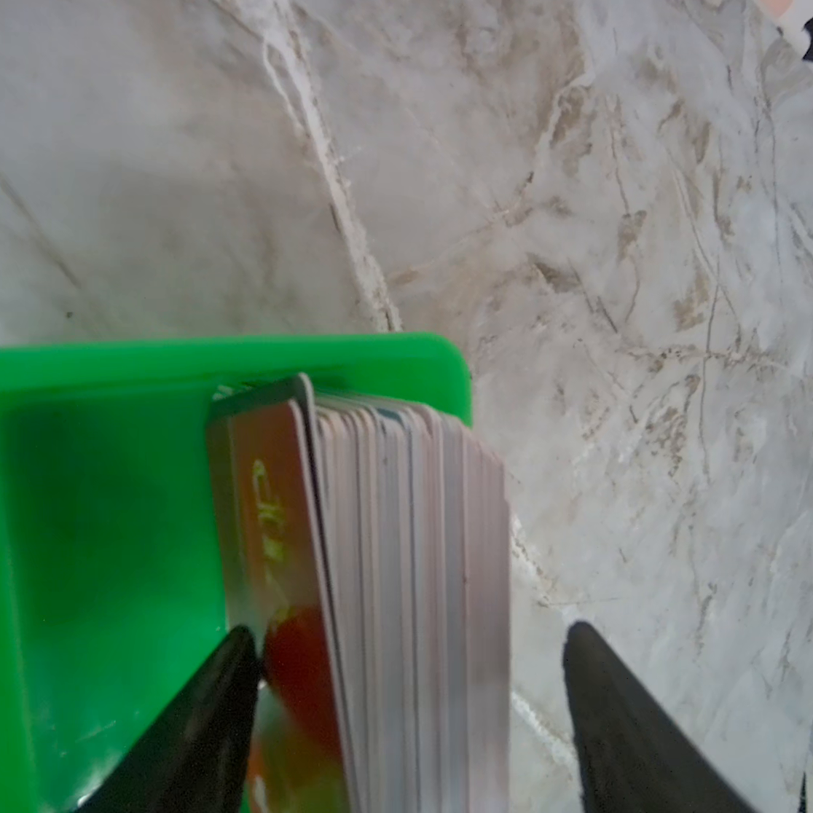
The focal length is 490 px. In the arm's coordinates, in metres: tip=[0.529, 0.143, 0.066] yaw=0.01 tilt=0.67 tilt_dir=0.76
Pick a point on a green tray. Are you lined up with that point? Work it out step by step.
Green tray: at (4, 477)
Where the gripper would land, going straight down: (417, 652)
Gap right in the image: about -0.070 m
Gap up in the image: about 0.032 m
Image right, in the arm's axes = (cos(yaw), sin(yaw)) = (cos(0.01), sin(0.01)) = (1.000, 0.010)
Image up, in the arm's axes = (-sin(yaw), cos(yaw)) = (-0.010, 1.000)
Move = gap right * image right + gap up * image up = -0.070 * (1.000, 0.010) + 0.032 * (-0.010, 1.000) = (-0.070, 0.031) m
New position = tip + move = (0.529, 0.143) + (-0.070, 0.031) = (0.459, 0.174) m
Distance to move = sqrt((-0.070)^2 + 0.031^2) = 0.077 m
Lined up (within 0.02 m)? 0.077 >= 0.02, so no
